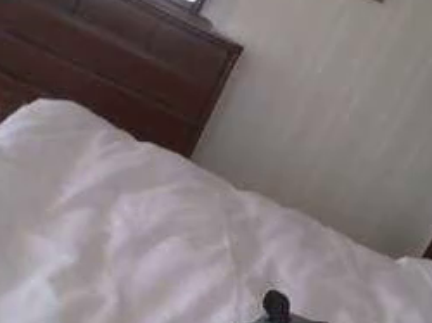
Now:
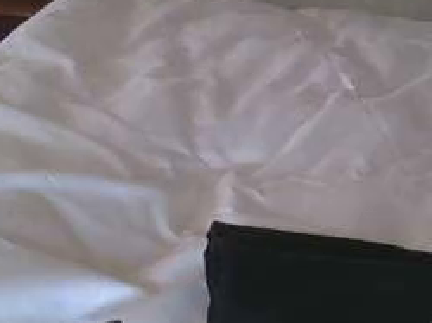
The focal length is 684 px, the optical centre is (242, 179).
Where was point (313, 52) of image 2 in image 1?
[229, 280]
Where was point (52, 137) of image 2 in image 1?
out of view
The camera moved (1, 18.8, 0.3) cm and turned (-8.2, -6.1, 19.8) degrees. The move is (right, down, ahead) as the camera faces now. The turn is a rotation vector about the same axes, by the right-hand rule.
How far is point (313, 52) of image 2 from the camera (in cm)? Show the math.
Same point in image 1: (229, 280)
Lens distortion: small
Corrected for the turn = (229, 280) rotated by (8.2, 6.1, -19.8) degrees = (319, 169)
Parallax in y = 169 - 52 = 117 px
Pixels from centre = 169 - 179 = -10 px
Depth = (focal length * move down - pixels from centre * move ahead) / parallax = (684 * 18.8 - (-10) * 0.3) / 117 = (12859.2 - (-3)) / 117 = 12862.2 / 117 = 109.9 cm
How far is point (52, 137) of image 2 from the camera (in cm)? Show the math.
Same point in image 1: out of view, so can't triangulate
Estimated depth: about 58.2 cm
